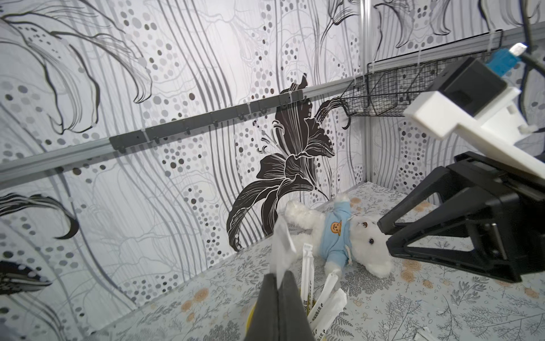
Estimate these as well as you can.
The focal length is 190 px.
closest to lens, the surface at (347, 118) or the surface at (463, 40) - the surface at (463, 40)
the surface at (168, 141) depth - 50.4 centimetres
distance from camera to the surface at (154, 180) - 51.1 centimetres
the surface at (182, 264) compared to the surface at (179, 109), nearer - the surface at (179, 109)
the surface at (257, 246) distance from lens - 65.3 centimetres
